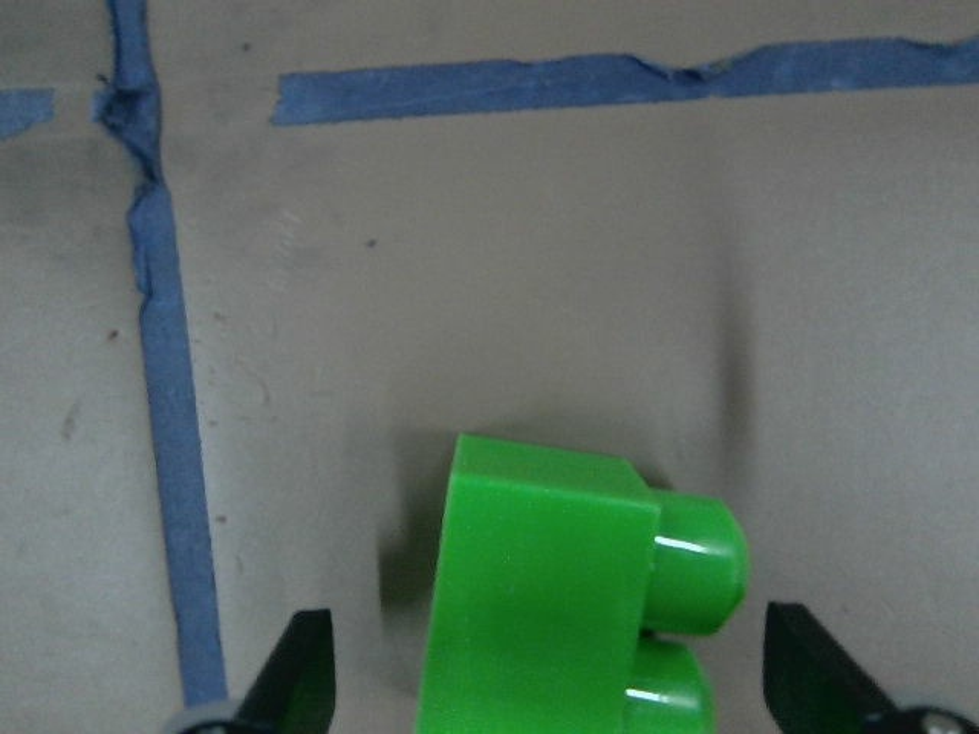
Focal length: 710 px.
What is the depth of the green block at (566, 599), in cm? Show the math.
Physical size ≈ 5.5 cm
Edges: (437, 583), (722, 620)
Size in pixels = √((722 − 437)² + (620 − 583)²) = 287 px
Depth = focal length × physical size ÷ size in pixels = 710 × 5.5 ÷ 287 = 13.6 cm
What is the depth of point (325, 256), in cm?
15.0
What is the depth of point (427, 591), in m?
0.16
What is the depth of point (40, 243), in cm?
15.0
